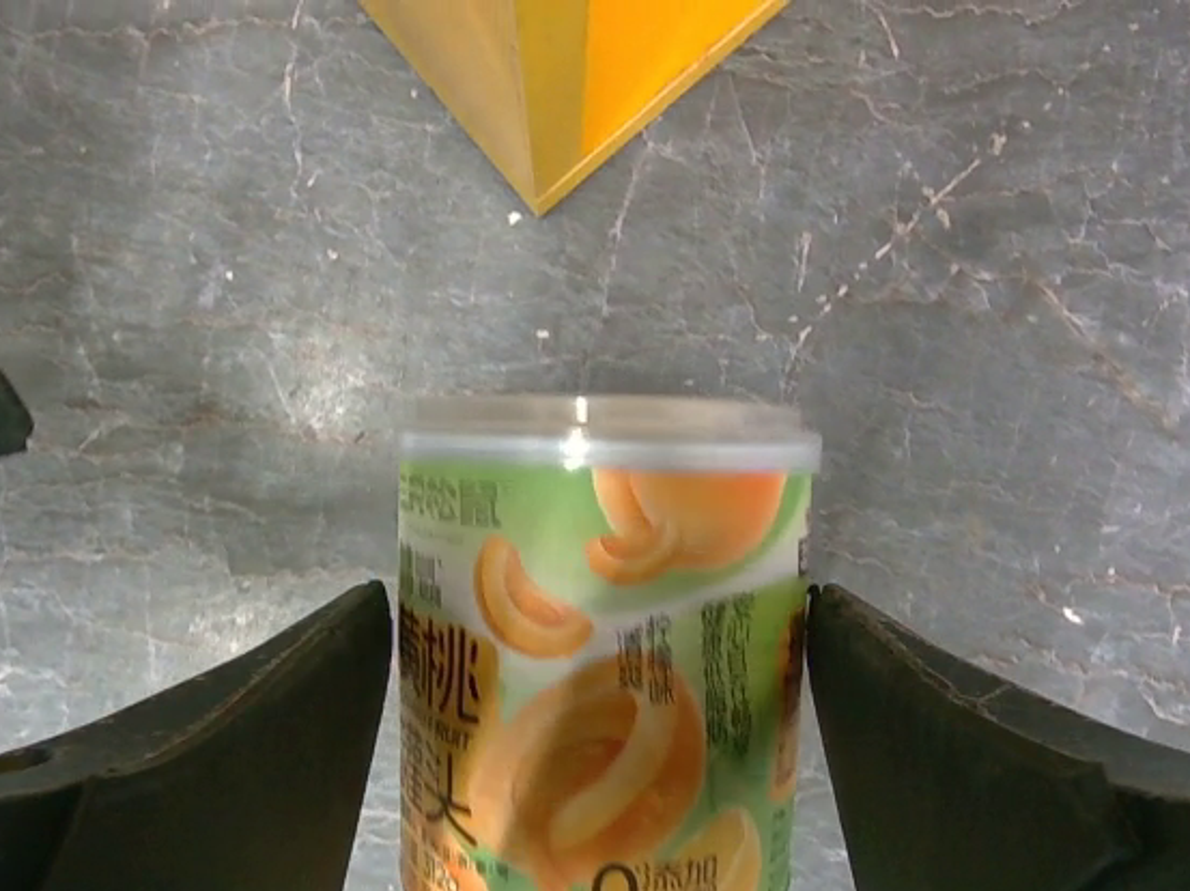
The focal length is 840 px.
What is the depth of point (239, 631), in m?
0.192
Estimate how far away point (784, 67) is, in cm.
18.5
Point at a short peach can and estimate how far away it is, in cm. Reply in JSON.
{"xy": [597, 689], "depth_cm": 12.0}
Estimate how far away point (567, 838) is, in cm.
12.2
